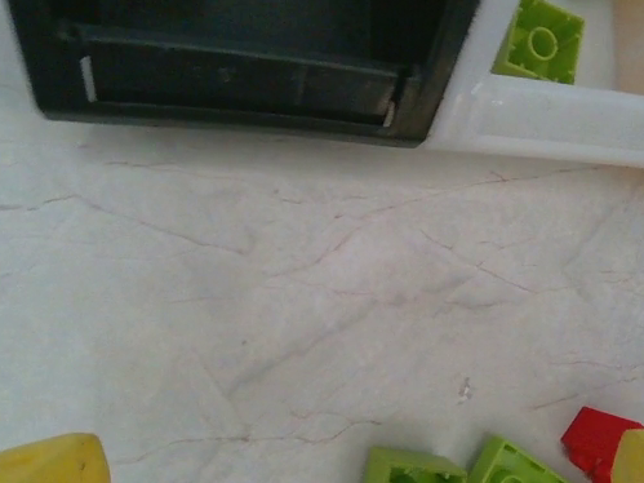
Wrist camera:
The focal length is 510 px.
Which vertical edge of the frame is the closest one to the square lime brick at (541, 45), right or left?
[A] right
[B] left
A
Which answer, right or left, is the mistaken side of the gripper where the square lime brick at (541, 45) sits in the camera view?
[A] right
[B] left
B
